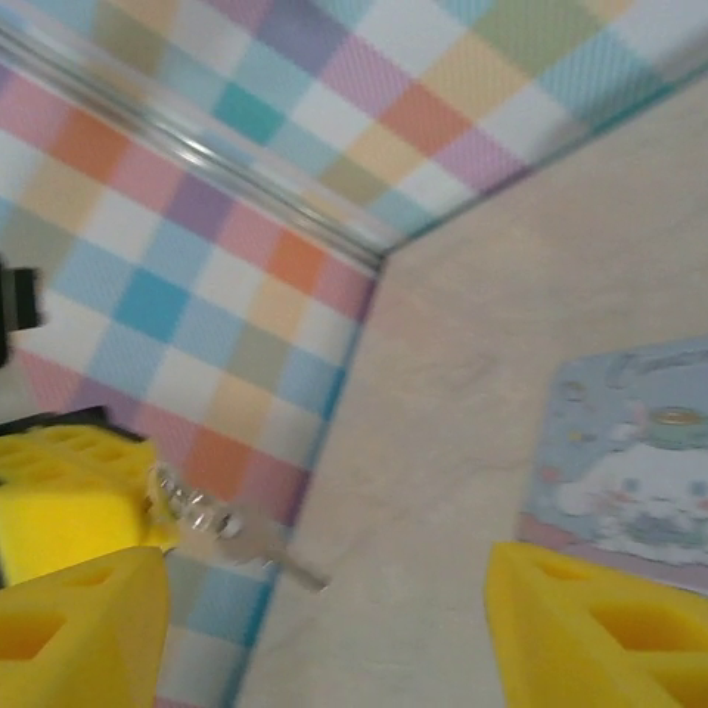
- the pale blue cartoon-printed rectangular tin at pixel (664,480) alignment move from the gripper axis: Right: 17.2 cm and down: 11.0 cm
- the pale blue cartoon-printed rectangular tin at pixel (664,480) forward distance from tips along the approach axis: 16.3 cm
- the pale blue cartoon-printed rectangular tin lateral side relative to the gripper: Right
